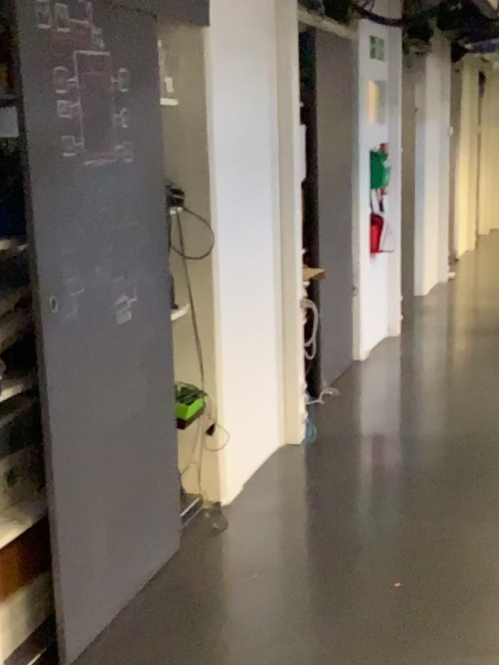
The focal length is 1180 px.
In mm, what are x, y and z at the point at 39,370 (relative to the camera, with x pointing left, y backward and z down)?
(575, -3244, 106)

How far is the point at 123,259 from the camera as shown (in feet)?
12.5

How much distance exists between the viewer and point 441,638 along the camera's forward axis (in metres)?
3.51

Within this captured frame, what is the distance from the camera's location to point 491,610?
3697mm

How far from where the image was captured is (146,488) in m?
4.01

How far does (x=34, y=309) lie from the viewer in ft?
10.7

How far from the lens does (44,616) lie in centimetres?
351

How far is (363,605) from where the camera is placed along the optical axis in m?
3.78

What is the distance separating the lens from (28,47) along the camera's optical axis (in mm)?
3077

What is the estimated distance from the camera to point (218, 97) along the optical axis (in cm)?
467
